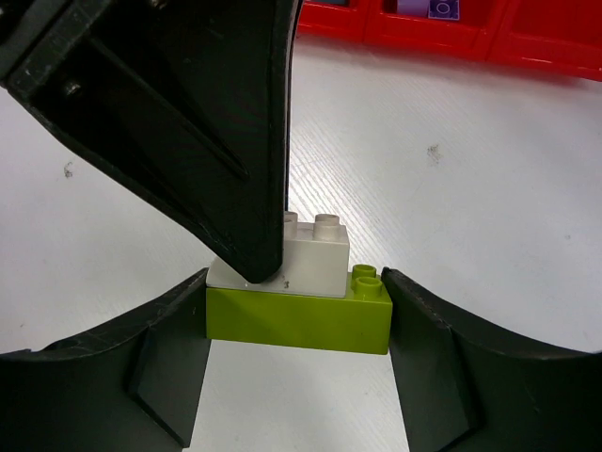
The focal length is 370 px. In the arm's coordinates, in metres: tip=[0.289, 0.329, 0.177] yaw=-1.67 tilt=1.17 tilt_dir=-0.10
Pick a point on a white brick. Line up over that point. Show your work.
White brick: at (319, 263)
Spot straight below the gripper: (297, 276)
Gap right in the image ≈ 0.008 m
Gap up in the image ≈ -0.001 m
Image right, in the arm's axes = (cos(yaw), sin(yaw)) = (cos(-1.67), sin(-1.67)) = (-0.099, -0.995)
Image up, in the arm's axes = (-sin(yaw), cos(yaw)) = (0.995, -0.099)
Move = gap right × image right + gap up × image up = 0.008 × (-0.099, -0.995) + (-0.001) × (0.995, -0.099) = (-0.002, -0.008) m
Target = tip + move = (0.289, 0.329) + (-0.002, -0.008) = (0.287, 0.321) m
Distance to move = √((-0.002)² + (-0.008)²) = 0.008 m
Lined up already (within 0.02 m)? 0.008 < 0.02, so yes
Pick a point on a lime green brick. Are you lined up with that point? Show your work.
Lime green brick: at (299, 321)
Spot straight below the gripper: (297, 276)
Gap right in the image ≈ 0.001 m
Gap up in the image ≈ -0.019 m
Image right, in the arm's axes = (cos(yaw), sin(yaw)) = (cos(-1.67), sin(-1.67)) = (-0.099, -0.995)
Image up, in the arm's axes = (-sin(yaw), cos(yaw)) = (0.995, -0.099)
Move = gap right × image right + gap up × image up = 0.001 × (-0.099, -0.995) + (-0.019) × (0.995, -0.099) = (-0.019, 0.001) m
Target = tip + move = (0.289, 0.329) + (-0.019, 0.001) = (0.270, 0.330) m
Distance to move = √((-0.019)² + 0.001²) = 0.019 m
Lined up (within 0.02 m)? 0.019 < 0.02, so yes
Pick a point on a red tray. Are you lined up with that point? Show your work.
Red tray: at (470, 40)
Spot straight below the gripper: (297, 276)
Gap right in the image ≈ 0.162 m
Gap up in the image ≈ 0.247 m
Image right, in the arm's axes = (cos(yaw), sin(yaw)) = (cos(-1.67), sin(-1.67)) = (-0.099, -0.995)
Image up, in the arm's axes = (-sin(yaw), cos(yaw)) = (0.995, -0.099)
Move = gap right × image right + gap up × image up = 0.162 × (-0.099, -0.995) + 0.247 × (0.995, -0.099) = (0.230, -0.186) m
Target = tip + move = (0.289, 0.329) + (0.230, -0.186) = (0.519, 0.143) m
Distance to move = √(0.230² + (-0.186)²) = 0.296 m
Lined up (within 0.02 m)? 0.296 ≥ 0.02, so no
